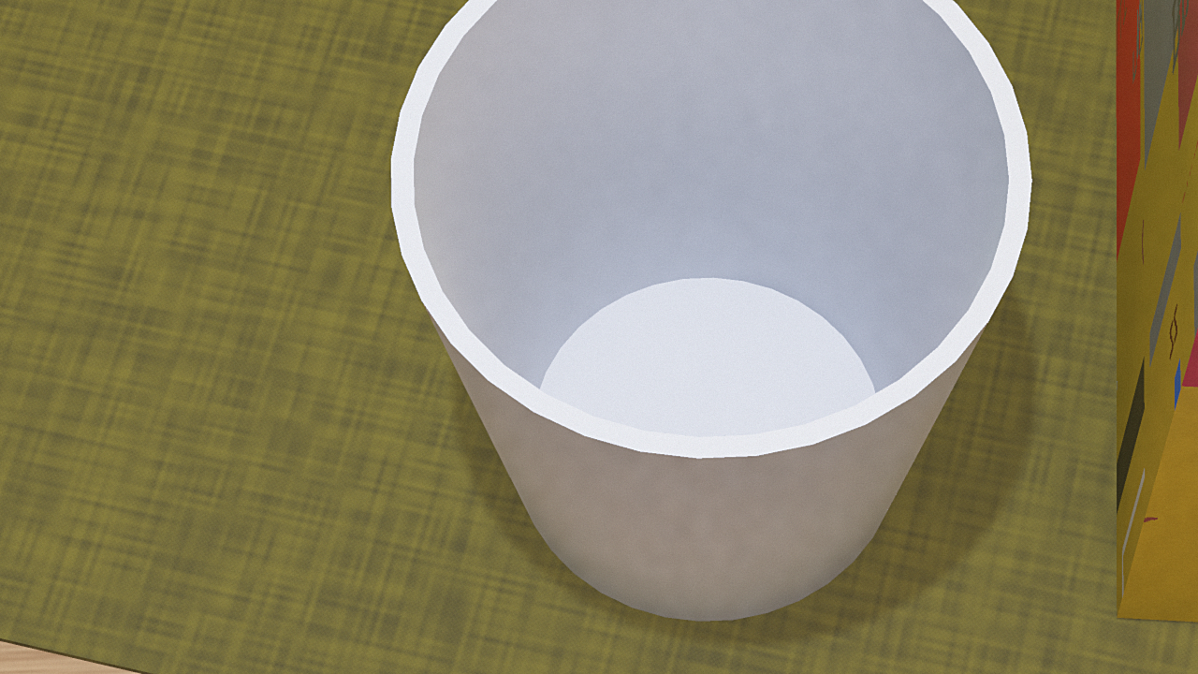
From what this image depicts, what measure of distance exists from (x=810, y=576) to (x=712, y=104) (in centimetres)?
7.1

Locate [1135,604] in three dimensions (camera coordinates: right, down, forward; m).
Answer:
(0.080, 0.040, 0.517)

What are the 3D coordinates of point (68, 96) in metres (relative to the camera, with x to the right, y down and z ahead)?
(-0.087, -0.039, 0.569)

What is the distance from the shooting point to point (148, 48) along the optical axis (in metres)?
0.573

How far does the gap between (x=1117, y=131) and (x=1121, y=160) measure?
0.010 m

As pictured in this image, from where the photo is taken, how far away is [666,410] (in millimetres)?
536

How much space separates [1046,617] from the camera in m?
0.523

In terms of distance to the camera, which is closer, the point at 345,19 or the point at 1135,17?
the point at 1135,17

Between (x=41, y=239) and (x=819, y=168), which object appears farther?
(x=41, y=239)

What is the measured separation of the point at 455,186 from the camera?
48.6 cm

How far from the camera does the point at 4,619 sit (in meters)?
0.526

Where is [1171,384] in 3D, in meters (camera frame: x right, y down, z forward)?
(0.077, 0.006, 0.465)

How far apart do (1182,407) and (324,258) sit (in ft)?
0.510

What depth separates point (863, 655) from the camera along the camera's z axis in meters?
0.520

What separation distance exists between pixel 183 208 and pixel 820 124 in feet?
0.365

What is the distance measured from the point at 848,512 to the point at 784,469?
0.038 meters

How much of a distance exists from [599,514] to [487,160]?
0.054 meters

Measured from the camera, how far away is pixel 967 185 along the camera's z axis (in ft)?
1.583

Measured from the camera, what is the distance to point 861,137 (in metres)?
0.506

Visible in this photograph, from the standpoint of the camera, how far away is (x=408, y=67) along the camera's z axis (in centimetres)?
57.1
